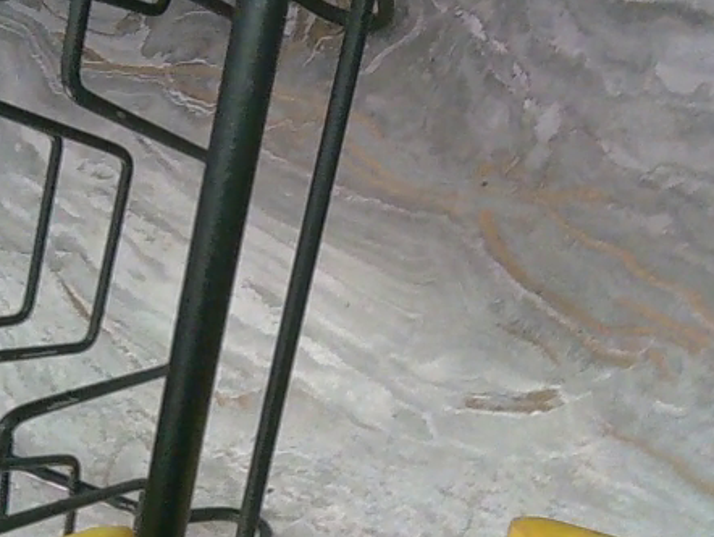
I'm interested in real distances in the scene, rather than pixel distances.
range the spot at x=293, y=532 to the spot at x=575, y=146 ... 132 millimeters
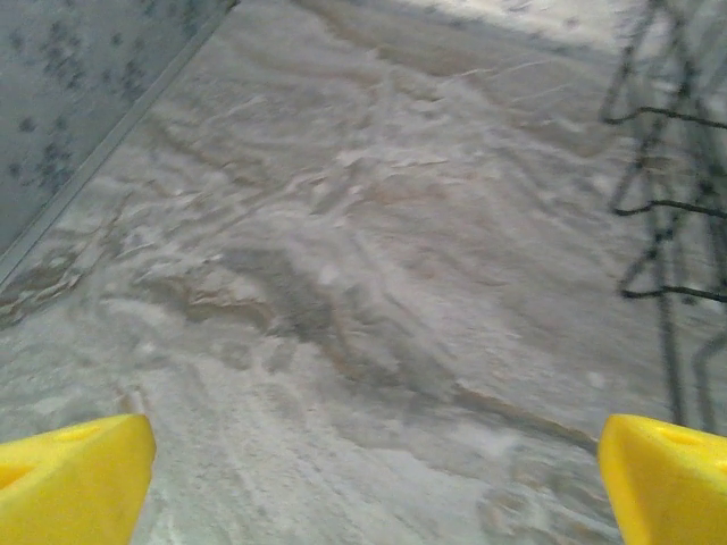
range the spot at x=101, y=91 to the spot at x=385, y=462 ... 373 millimeters
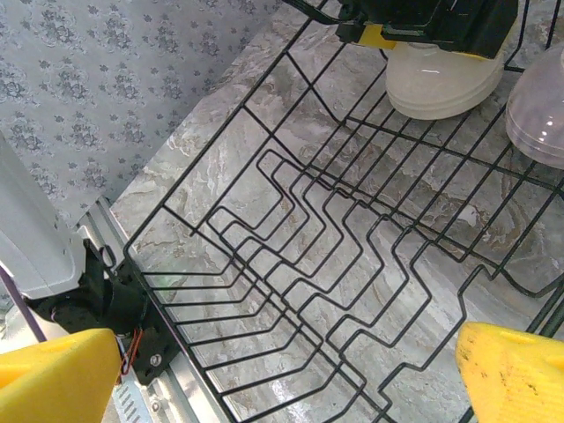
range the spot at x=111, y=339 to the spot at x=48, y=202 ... 284 millimeters
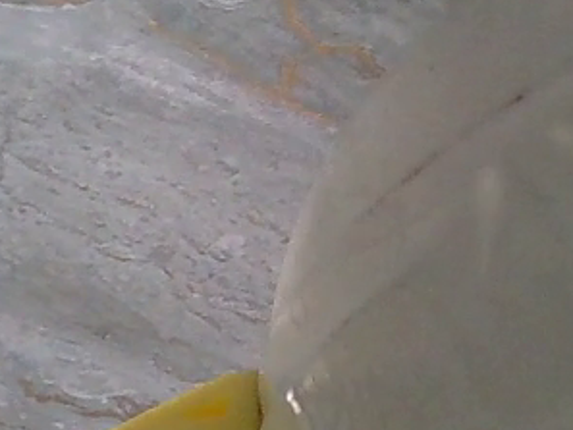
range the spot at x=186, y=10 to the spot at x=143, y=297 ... 77 millimeters
